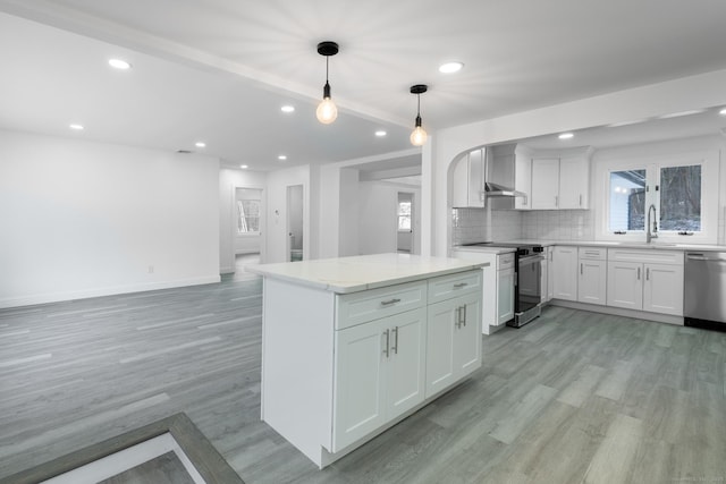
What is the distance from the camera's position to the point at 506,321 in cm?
415

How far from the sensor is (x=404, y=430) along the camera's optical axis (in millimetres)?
2166

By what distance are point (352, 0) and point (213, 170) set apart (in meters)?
5.68

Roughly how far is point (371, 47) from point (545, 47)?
113 centimetres

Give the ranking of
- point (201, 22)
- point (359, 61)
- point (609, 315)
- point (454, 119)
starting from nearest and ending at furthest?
point (201, 22) < point (359, 61) < point (454, 119) < point (609, 315)

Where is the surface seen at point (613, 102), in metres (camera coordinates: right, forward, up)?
(2.18, 3.15, 1.21)

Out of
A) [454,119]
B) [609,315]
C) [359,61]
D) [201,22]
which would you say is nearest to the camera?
[201,22]

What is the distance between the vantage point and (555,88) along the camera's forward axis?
10.1 feet

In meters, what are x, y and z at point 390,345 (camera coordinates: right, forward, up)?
(0.15, 2.02, -0.58)

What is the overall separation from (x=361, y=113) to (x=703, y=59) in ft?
8.59

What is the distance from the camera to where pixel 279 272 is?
204cm

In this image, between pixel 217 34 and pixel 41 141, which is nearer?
pixel 217 34

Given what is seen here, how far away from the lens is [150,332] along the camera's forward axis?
155 inches

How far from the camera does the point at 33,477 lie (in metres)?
1.70

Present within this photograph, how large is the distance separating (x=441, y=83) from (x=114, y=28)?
229 centimetres

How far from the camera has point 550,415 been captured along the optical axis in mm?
2330

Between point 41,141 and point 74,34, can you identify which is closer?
point 74,34

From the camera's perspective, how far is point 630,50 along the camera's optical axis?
7.86ft

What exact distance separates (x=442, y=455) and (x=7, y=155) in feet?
21.2

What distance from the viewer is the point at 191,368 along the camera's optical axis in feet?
9.86

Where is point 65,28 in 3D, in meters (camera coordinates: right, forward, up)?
(-1.67, 2.03, 1.20)

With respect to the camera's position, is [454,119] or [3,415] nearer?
[3,415]

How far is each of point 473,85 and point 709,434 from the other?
2824 mm
